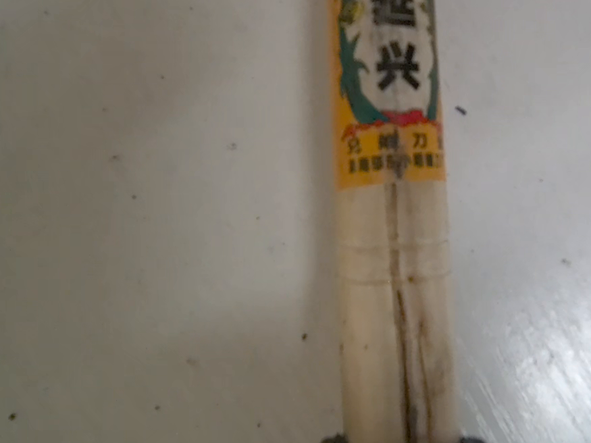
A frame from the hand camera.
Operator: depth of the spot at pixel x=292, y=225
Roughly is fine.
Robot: Roughly 11 cm
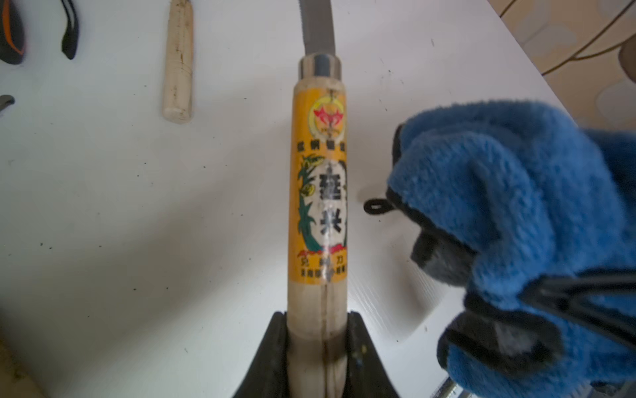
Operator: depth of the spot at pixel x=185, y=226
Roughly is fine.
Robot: Roughly 21 cm
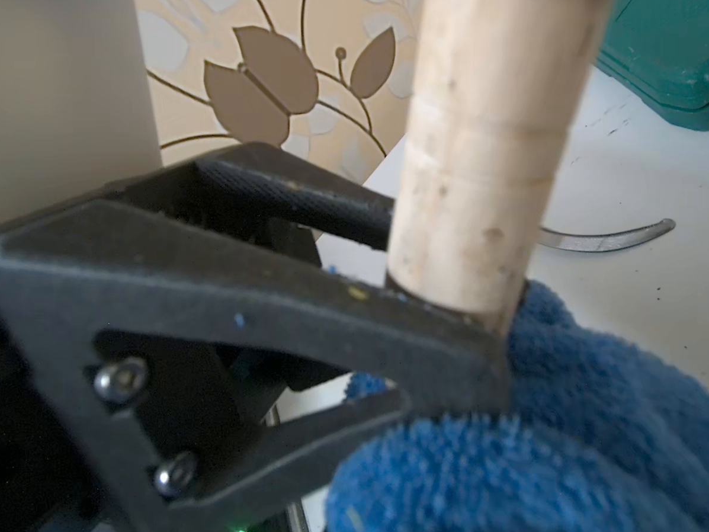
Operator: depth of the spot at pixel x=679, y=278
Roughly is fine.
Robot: Roughly 24 cm
